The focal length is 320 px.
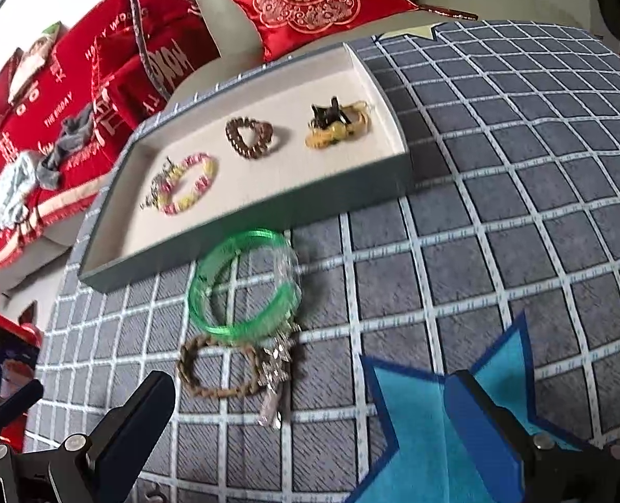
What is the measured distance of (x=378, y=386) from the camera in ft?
0.466

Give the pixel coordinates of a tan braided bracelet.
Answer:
[218, 365]

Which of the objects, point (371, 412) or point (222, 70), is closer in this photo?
point (371, 412)

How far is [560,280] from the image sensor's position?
0.431 ft

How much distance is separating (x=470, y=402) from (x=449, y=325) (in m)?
0.067

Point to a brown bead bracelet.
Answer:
[249, 135]

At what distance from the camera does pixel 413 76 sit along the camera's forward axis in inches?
10.70

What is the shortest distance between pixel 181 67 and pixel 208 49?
23.3cm

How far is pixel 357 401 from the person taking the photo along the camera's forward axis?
0.463 ft

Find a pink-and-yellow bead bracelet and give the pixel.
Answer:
(186, 183)

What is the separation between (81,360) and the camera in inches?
9.25

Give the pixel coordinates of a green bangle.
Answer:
(243, 286)

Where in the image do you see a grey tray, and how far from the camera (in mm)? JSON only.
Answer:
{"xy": [247, 180], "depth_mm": 258}

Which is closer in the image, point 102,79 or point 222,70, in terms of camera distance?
point 222,70

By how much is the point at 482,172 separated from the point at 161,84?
821mm

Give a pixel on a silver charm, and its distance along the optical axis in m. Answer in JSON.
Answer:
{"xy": [275, 380], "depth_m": 0.154}

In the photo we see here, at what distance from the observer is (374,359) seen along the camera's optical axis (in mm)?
150

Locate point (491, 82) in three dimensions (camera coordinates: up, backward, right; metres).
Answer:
(0.161, -0.232, 0.167)

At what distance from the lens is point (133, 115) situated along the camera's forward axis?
0.756 m

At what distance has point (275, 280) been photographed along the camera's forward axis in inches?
7.78

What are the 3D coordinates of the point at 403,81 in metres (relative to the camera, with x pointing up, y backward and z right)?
(0.167, -0.269, 0.090)

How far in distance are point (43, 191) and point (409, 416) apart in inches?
61.43
